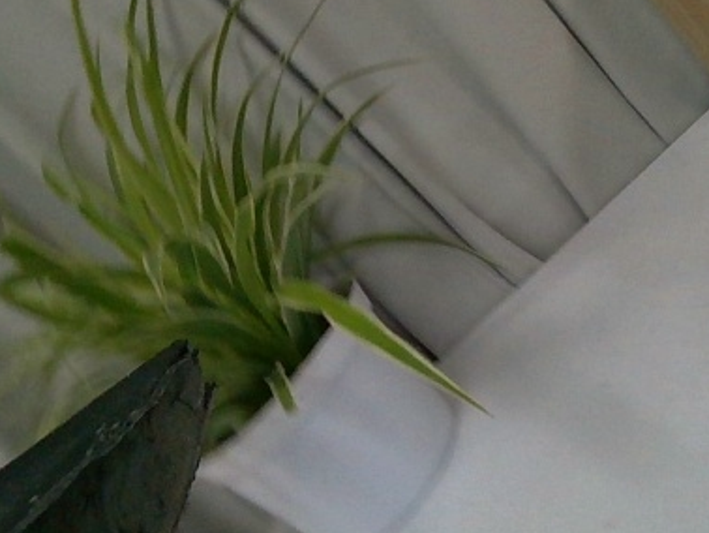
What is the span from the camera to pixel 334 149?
1.951ft

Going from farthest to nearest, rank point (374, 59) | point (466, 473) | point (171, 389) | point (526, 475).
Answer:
point (374, 59), point (466, 473), point (526, 475), point (171, 389)

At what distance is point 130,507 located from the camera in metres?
0.08

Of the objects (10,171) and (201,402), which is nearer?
(201,402)

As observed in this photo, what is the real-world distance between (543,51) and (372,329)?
1.240 ft

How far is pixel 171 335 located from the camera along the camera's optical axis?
0.48 meters

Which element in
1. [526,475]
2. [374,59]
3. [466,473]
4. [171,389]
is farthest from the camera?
[374,59]

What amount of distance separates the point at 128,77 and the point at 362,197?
0.21 m

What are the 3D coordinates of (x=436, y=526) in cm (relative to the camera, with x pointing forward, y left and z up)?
(50.3, -5.5, -17.2)

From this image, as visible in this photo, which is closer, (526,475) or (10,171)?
(526,475)

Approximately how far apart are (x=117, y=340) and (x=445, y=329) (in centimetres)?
30.2

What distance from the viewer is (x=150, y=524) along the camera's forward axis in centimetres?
8.8

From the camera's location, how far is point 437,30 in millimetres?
587

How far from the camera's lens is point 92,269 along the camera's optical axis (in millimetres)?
494

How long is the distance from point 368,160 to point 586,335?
0.23 meters

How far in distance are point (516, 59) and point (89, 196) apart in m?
0.36

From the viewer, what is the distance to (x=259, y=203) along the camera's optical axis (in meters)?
0.49

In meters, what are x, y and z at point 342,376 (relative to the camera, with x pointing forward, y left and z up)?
(0.501, 0.007, -0.072)

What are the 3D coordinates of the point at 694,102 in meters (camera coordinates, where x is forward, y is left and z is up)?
(0.622, -0.298, 0.143)

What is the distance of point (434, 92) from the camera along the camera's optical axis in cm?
60.9

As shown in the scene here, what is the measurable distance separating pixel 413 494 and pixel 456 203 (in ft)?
0.79

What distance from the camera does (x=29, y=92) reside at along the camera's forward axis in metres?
0.59

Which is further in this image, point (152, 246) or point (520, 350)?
point (520, 350)
